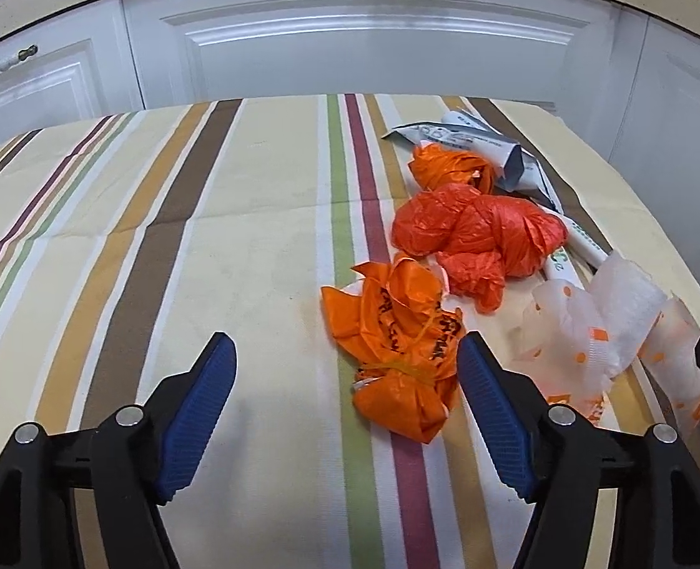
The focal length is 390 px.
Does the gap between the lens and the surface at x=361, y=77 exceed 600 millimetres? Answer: no
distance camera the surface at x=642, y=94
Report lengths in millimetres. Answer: 468 millimetres
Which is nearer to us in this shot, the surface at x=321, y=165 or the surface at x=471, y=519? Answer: the surface at x=471, y=519
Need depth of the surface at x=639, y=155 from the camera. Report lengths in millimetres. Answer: 522 millimetres
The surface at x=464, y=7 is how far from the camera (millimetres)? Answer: 423 millimetres
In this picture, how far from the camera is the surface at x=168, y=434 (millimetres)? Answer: 73 millimetres
